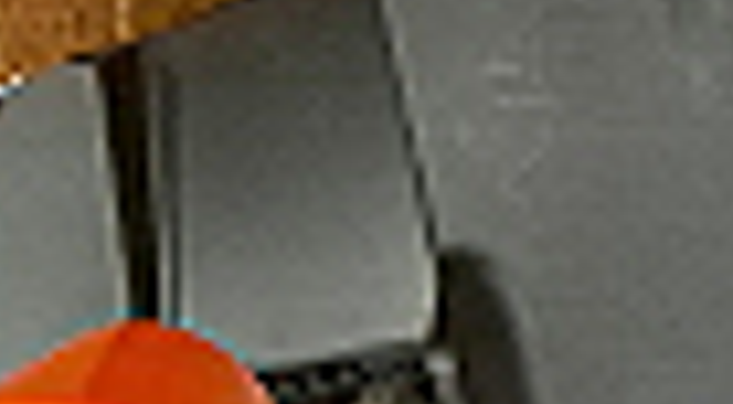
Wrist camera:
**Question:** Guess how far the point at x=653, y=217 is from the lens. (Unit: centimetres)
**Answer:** roughly 45.7 cm

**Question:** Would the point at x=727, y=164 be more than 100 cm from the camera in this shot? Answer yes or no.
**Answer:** no

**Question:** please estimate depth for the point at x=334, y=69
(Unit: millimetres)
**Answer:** roughly 562 mm

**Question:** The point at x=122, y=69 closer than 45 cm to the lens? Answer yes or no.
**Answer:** no

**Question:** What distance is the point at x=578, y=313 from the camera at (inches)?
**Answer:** roughly 18.1 in

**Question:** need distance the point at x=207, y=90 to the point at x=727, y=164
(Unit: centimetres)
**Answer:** roughly 29.4 cm

